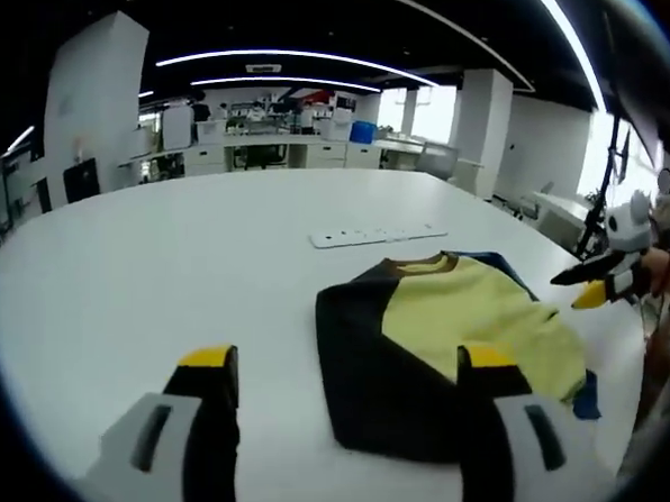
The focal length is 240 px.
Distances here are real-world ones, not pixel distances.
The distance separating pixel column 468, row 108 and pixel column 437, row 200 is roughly 4.32 meters.
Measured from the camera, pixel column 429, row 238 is 0.45 meters away.
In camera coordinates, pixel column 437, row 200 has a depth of 0.70 meters.
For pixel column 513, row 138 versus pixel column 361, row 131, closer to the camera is pixel column 361, row 131.
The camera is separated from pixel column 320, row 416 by 0.16 meters.
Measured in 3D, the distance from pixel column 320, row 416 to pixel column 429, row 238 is 0.39 meters.
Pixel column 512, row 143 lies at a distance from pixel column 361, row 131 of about 3.84 meters.
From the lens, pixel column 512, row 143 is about 3.63 meters away.
